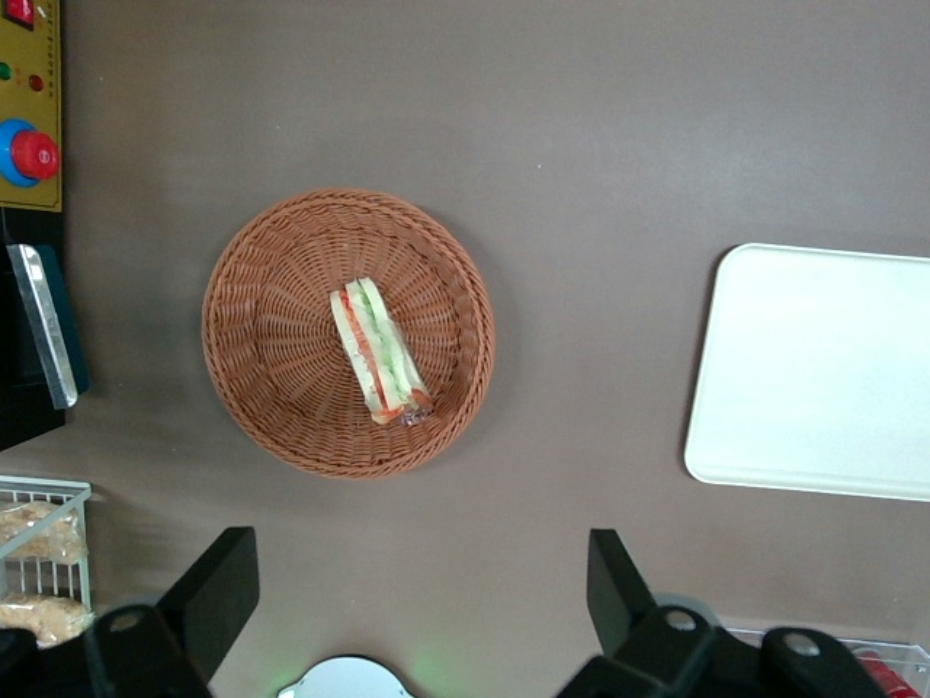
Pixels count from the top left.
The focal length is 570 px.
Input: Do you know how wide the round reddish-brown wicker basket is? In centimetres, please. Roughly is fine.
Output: 29 cm
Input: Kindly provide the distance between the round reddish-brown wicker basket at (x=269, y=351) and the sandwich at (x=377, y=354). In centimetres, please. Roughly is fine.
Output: 16 cm
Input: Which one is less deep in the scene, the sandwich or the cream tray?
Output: the sandwich
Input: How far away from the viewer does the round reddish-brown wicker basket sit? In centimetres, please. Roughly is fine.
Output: 61 cm
